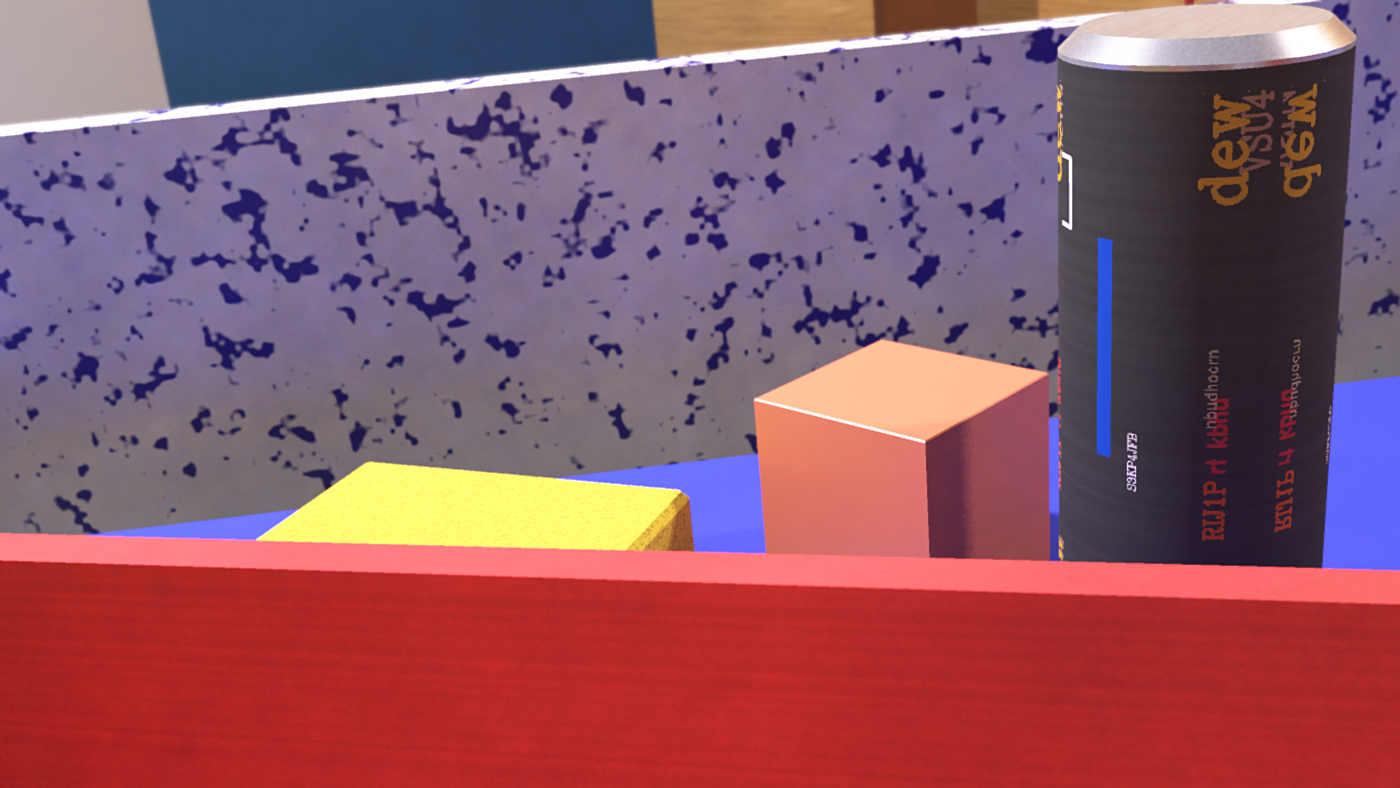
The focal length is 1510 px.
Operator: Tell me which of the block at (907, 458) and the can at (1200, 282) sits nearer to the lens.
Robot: The can.
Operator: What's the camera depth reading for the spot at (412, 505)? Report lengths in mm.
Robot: 369 mm.
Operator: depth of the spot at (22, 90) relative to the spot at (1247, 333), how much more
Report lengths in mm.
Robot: 2971 mm.
